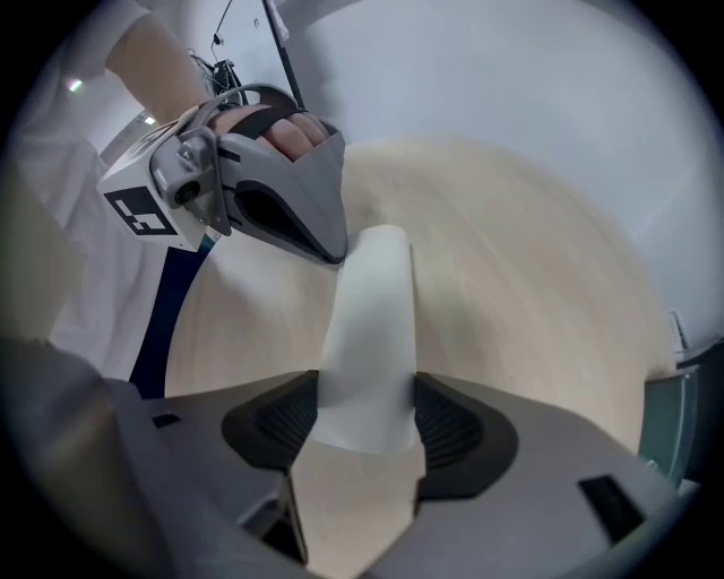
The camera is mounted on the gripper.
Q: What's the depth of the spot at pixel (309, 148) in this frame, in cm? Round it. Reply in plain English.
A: About 9 centimeters.
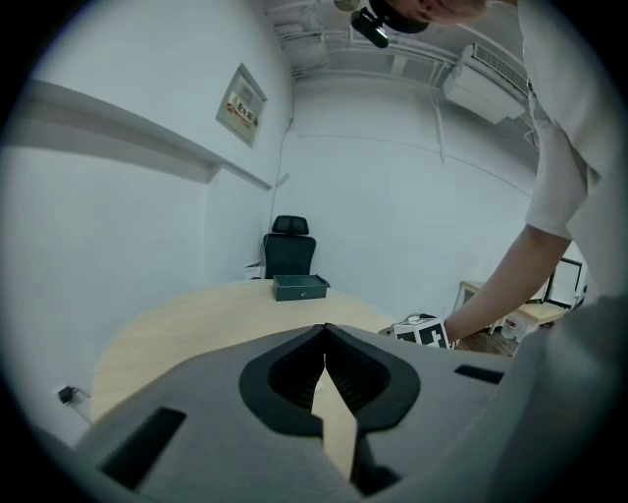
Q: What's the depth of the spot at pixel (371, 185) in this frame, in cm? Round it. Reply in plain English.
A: About 134 centimeters.
